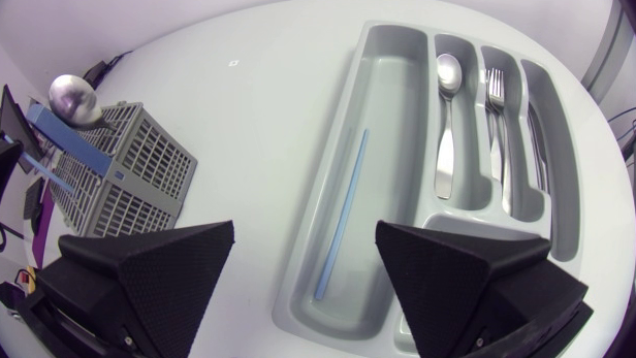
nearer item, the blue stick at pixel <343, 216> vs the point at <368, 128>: The blue stick at pixel <343, 216>
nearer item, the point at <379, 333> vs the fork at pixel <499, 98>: The point at <379, 333>
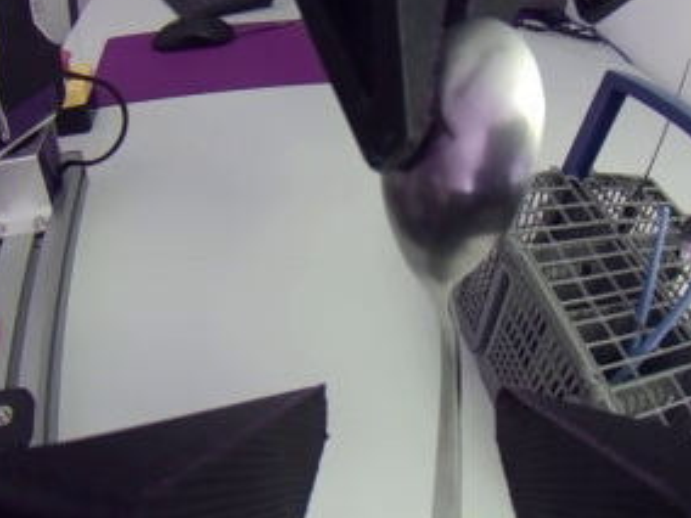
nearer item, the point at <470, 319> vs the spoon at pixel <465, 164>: The spoon at pixel <465, 164>
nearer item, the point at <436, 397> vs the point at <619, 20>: The point at <436, 397>
